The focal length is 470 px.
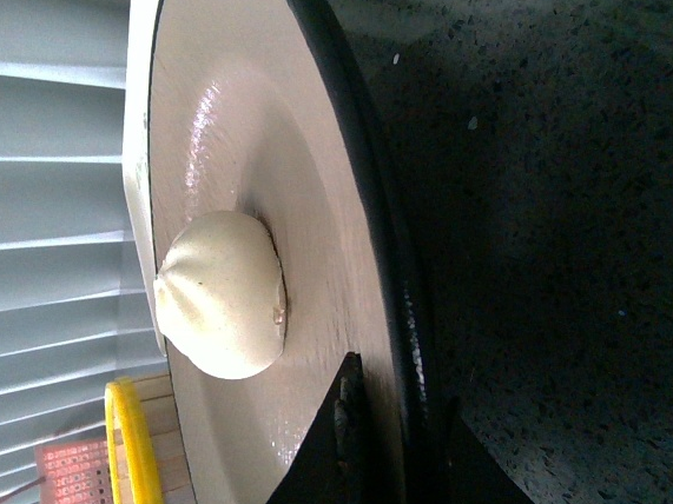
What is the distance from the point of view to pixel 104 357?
99.0cm

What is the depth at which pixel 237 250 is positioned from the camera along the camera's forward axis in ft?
0.479

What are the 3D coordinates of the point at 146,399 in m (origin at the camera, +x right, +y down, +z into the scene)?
(-0.132, 0.103, 0.320)

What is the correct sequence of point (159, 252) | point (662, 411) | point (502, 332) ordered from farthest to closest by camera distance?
point (159, 252) → point (502, 332) → point (662, 411)

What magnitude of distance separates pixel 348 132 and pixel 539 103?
0.058 m

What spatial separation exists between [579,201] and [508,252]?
21 millimetres

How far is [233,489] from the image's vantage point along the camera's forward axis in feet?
0.675

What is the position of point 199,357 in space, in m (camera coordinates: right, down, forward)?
(-0.044, 0.034, 0.148)

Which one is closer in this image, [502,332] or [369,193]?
[369,193]

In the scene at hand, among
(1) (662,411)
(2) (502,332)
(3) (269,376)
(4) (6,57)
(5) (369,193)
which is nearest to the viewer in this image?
(5) (369,193)

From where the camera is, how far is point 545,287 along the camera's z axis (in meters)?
0.104

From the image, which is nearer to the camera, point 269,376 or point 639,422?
point 639,422

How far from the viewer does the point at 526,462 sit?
0.114 meters

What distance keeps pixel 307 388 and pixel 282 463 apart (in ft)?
0.157

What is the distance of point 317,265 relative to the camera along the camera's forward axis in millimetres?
133

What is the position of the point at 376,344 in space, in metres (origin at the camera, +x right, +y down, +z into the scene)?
(0.006, 0.014, 0.071)

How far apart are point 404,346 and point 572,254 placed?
0.054 m

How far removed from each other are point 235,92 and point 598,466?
144mm

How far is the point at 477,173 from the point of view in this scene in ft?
0.383

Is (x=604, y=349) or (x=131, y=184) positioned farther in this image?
(x=131, y=184)

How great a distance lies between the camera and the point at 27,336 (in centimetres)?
82.5

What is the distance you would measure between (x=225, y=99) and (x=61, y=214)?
611 millimetres

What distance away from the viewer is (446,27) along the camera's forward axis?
121 millimetres
